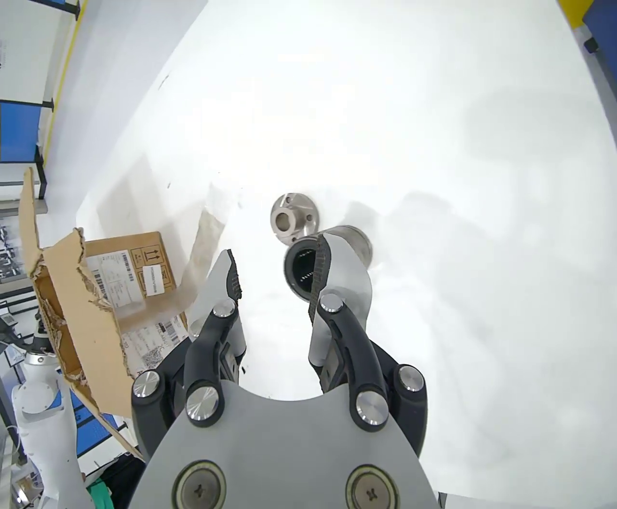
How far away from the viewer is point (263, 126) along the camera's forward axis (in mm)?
247

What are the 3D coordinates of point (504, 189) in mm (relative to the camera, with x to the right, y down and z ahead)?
(143, -41, 148)

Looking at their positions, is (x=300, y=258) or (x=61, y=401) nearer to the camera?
(x=300, y=258)

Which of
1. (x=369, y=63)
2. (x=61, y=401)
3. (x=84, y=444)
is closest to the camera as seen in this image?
(x=369, y=63)

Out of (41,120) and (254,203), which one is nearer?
(254,203)

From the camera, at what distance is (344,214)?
21.8cm

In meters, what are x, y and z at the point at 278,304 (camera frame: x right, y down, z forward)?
(-0.021, 0.068, 0.289)

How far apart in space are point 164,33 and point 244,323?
179.5cm

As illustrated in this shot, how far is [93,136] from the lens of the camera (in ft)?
6.857

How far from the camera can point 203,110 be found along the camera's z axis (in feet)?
0.956

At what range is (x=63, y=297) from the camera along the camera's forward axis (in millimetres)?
267

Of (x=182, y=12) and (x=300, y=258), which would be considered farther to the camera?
(x=182, y=12)

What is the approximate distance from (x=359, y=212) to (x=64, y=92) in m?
3.713

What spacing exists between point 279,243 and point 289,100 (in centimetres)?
14.7

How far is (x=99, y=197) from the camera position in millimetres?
538

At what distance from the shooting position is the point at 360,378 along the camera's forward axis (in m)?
0.065

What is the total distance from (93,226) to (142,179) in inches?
12.28

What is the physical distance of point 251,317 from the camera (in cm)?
32.1

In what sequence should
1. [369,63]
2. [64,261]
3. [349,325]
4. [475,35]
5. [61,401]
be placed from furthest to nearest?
[61,401], [64,261], [369,63], [475,35], [349,325]

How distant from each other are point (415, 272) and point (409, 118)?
0.403 ft

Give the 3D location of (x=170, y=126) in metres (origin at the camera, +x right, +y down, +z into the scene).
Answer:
(-0.180, -0.180, 0.336)

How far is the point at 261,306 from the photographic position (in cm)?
30.6

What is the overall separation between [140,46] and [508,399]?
7.387 feet
